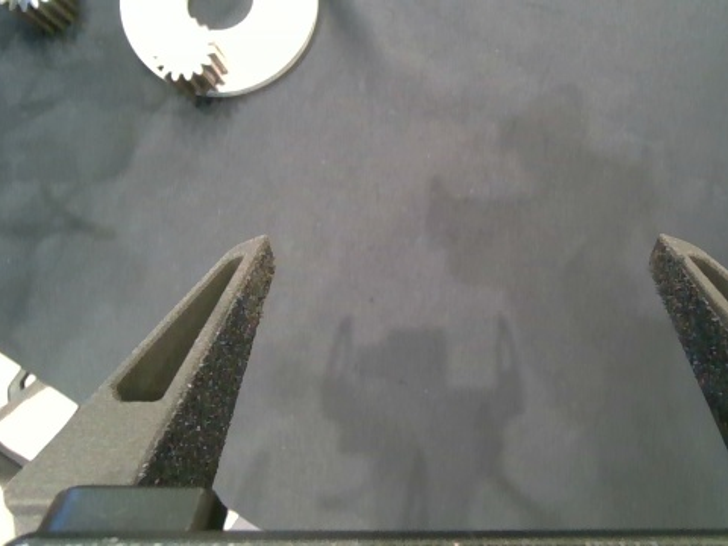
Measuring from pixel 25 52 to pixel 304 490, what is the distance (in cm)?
36.6

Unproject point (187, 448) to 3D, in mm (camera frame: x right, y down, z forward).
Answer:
(-28, 29, 83)

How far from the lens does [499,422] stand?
31.9cm

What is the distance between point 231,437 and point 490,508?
0.18m

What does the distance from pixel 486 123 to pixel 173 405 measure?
309mm

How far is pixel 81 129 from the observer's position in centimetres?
36.9

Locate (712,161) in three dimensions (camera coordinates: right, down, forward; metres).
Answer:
(0.243, -0.078, 0.318)

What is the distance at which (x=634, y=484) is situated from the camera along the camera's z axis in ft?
1.00

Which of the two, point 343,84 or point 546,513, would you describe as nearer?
point 546,513

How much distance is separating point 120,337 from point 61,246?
7.7 cm

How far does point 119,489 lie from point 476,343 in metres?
0.28

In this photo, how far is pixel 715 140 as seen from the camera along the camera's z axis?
1.048ft

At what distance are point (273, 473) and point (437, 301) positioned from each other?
157 mm

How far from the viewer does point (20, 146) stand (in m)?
0.37

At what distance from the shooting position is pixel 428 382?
32.6cm

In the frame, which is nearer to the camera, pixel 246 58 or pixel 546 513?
pixel 546 513

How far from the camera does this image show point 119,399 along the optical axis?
0.08 meters

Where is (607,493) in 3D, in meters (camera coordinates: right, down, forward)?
(0.160, 0.146, 0.307)

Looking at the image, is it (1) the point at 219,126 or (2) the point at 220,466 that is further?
(1) the point at 219,126

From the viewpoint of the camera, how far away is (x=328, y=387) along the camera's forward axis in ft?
1.09

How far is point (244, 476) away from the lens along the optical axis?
33.4 centimetres
